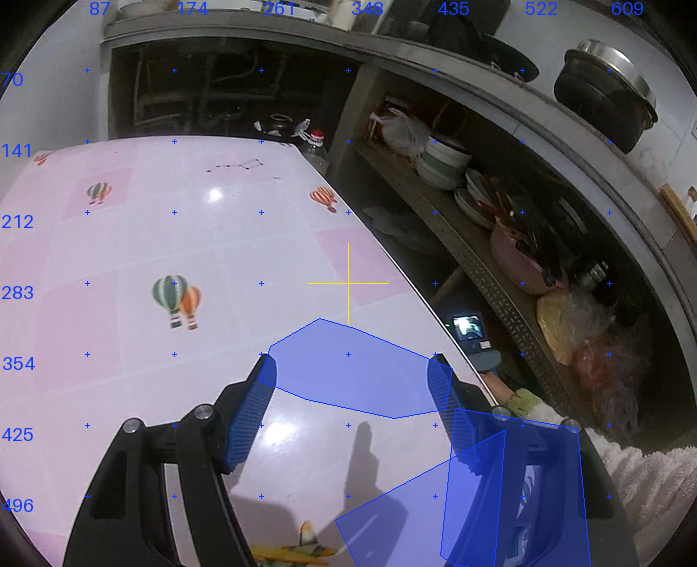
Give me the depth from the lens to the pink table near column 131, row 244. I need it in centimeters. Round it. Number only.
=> 18
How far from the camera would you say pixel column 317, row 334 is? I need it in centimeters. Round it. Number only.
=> 20
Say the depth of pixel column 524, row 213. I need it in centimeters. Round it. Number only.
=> 65
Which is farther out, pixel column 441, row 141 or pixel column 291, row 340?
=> pixel column 441, row 141
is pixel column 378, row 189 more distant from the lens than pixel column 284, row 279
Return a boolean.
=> True
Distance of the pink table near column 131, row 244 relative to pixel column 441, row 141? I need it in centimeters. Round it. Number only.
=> 81
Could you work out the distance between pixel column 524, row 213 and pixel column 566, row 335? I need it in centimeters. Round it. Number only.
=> 39
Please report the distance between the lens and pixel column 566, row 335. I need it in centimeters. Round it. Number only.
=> 45
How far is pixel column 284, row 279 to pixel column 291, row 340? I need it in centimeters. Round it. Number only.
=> 6
